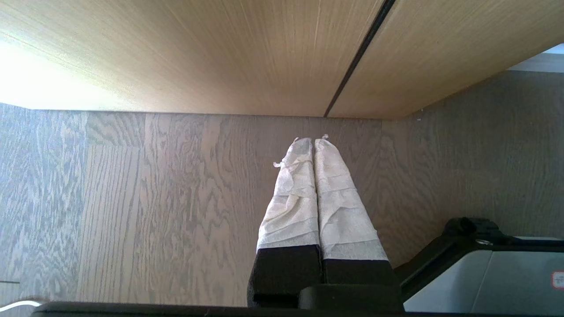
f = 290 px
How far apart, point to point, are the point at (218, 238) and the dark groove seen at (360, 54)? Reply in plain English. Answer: The segment joining the point at (218, 238) and the dark groove seen at (360, 54) has a length of 0.487 metres.
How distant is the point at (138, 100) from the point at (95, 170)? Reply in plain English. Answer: The point at (95, 170) and the point at (138, 100) are 0.244 metres apart.
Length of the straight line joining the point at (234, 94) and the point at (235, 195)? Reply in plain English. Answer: The distance from the point at (234, 94) to the point at (235, 195) is 0.249 metres.
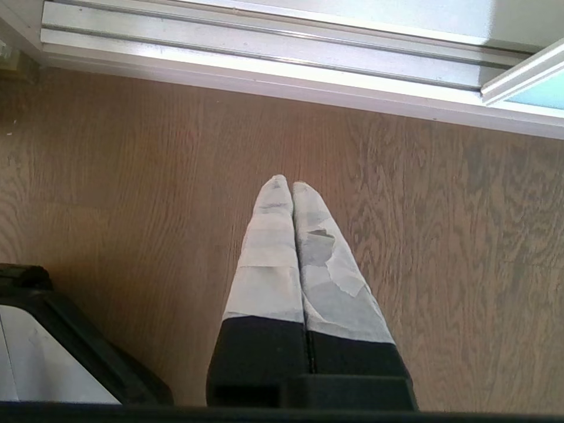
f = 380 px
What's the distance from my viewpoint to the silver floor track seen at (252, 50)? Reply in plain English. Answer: The z-distance from the camera to the silver floor track seen at (252, 50) is 0.541 metres.
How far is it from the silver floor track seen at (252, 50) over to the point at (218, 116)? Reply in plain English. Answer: The distance of the silver floor track seen at (252, 50) from the point at (218, 116) is about 0.117 metres.
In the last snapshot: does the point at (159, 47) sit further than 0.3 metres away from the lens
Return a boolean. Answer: True
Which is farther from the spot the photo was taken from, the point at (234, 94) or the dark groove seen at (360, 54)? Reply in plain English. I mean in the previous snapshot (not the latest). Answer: Of the pair the point at (234, 94) and the dark groove seen at (360, 54), the one farther out is the point at (234, 94).
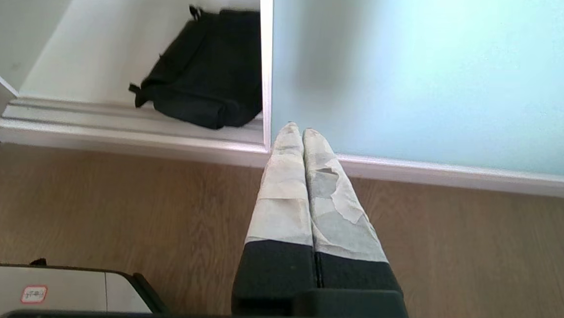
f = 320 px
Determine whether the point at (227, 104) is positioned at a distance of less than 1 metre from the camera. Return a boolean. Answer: True
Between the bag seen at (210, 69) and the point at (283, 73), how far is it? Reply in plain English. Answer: The point at (283, 73) and the bag seen at (210, 69) are 0.274 metres apart.
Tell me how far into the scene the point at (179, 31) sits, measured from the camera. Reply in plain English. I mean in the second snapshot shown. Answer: The camera is separated from the point at (179, 31) by 0.531 metres.
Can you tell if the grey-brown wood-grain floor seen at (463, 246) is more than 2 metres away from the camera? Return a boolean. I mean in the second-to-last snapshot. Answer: False
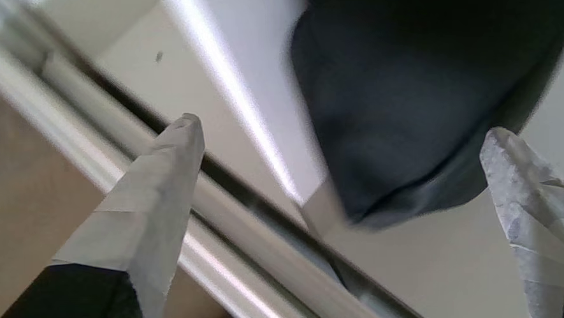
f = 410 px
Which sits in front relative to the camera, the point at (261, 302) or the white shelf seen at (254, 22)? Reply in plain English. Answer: The point at (261, 302) and the white shelf seen at (254, 22) differ in depth, and the closer of them is the white shelf seen at (254, 22).
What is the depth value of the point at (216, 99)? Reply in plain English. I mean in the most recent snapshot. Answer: Relative to the camera, the point at (216, 99) sits at a depth of 0.536 metres.
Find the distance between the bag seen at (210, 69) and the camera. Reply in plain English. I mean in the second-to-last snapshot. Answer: The distance between the lens and the bag seen at (210, 69) is 0.684 metres.
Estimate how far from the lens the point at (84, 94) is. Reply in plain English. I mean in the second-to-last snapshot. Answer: The depth at the point at (84, 94) is 0.759 metres.
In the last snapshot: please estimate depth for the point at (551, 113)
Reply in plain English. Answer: The point at (551, 113) lies at roughly 0.434 metres from the camera.
